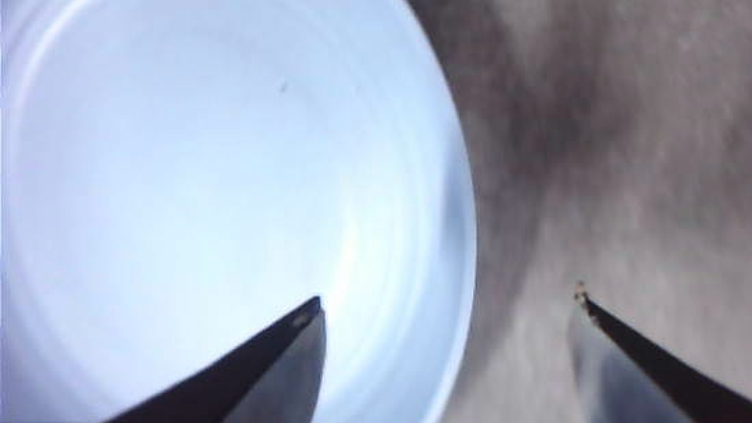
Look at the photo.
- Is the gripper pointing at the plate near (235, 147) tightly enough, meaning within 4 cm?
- no
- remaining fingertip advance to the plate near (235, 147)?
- approximately 79 mm
